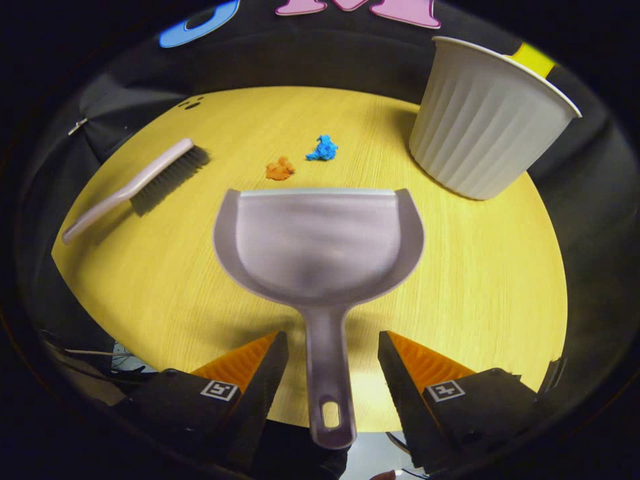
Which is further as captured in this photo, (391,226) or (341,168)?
(341,168)

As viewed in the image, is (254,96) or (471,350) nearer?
(471,350)

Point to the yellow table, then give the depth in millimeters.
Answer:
[480,287], 189 millimeters

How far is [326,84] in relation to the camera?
0.424 m

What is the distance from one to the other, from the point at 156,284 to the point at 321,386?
0.676 feet

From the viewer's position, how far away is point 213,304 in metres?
0.178

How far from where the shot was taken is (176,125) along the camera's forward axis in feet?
1.176

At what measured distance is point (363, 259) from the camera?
0.654ft

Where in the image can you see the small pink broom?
[133,187]

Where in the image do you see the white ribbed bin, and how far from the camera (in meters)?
(486, 123), 0.136 meters

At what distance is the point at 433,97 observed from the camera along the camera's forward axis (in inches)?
6.96

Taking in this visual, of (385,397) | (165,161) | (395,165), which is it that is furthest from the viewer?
(395,165)

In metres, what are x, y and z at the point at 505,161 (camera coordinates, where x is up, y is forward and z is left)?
(0.106, 0.157, -0.209)

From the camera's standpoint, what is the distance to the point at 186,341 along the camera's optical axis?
0.517 feet

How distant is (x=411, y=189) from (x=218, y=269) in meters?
0.256

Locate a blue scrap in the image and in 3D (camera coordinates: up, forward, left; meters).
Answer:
(322,148), at (0.140, 0.264, -0.001)

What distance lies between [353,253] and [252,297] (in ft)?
0.351

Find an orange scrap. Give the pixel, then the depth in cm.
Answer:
[280, 169], 24.7 cm

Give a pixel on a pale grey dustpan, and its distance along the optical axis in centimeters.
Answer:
(320, 243), 20.5 centimeters

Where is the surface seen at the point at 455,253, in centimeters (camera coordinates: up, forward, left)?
(-1.7, 21.0, -15.6)

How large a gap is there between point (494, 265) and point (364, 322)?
0.622 ft

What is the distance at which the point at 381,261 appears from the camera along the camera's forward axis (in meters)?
0.198

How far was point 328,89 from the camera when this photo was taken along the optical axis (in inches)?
16.45
